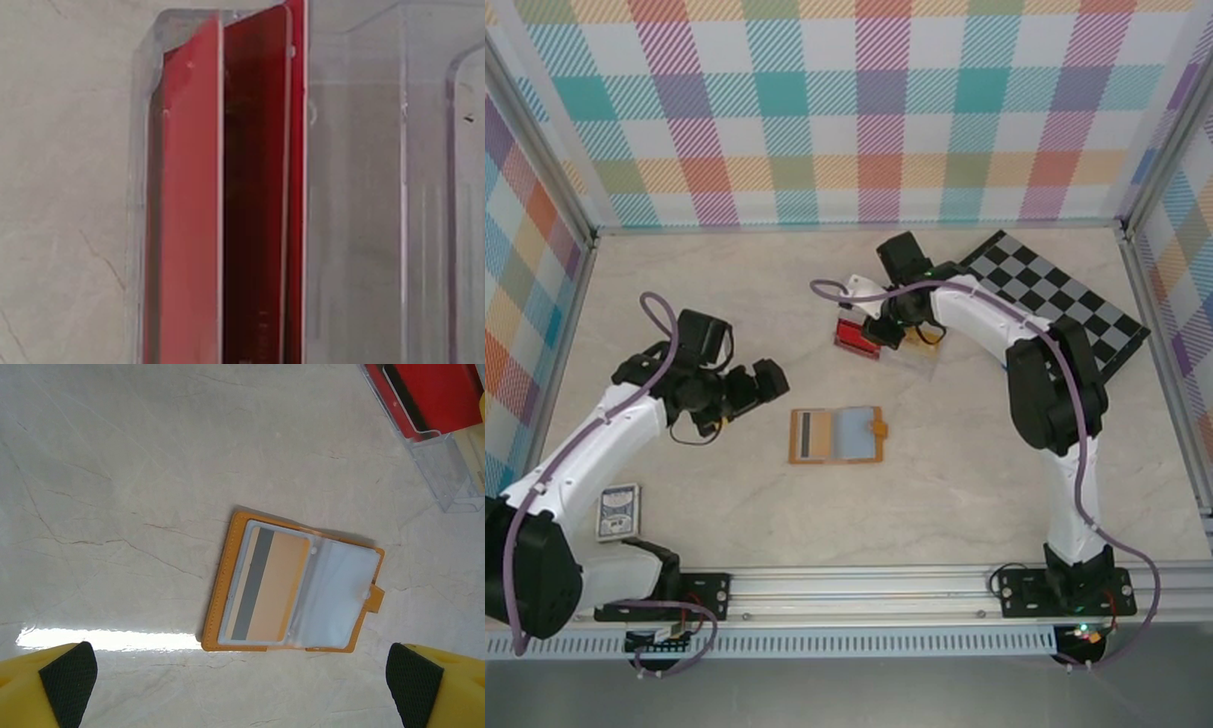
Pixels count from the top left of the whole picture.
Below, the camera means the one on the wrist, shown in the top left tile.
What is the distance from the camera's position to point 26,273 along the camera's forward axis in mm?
153

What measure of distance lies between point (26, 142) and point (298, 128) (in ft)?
0.254

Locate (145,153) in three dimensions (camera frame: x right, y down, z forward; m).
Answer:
(-0.023, -0.007, 0.158)

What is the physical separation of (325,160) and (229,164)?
0.160 feet

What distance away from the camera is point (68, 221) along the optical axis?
155mm

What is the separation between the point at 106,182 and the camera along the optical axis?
157mm

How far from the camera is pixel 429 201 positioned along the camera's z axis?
0.547 ft

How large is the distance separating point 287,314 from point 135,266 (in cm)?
6.1

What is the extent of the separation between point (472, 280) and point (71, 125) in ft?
0.346

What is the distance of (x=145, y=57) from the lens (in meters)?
0.159

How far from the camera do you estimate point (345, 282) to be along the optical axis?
16.3 centimetres

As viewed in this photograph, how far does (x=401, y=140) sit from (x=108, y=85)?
0.241ft

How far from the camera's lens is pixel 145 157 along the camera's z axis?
0.519ft

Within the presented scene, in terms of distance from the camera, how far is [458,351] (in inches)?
6.53

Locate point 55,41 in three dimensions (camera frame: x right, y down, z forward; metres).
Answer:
(-0.046, -0.034, 0.157)

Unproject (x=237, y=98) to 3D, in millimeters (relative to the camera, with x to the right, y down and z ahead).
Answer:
(-1, -15, 121)

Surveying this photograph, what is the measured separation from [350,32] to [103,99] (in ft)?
0.210

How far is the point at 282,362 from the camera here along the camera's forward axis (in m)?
0.105
